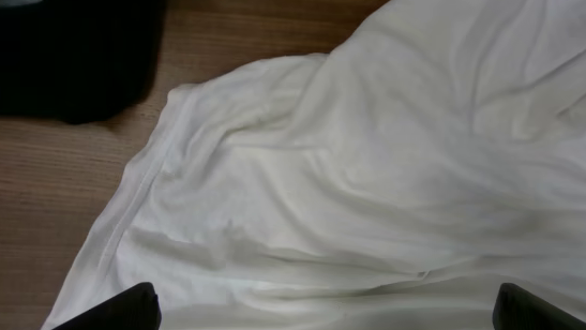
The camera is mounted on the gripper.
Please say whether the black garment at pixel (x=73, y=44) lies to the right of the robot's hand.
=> No
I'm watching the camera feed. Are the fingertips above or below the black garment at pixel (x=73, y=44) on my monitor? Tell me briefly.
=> In the 2D image, the fingertips are below the black garment at pixel (x=73, y=44).
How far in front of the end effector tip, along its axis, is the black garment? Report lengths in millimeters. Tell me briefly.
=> Estimated 131 mm.
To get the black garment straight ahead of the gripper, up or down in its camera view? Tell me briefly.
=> Up.
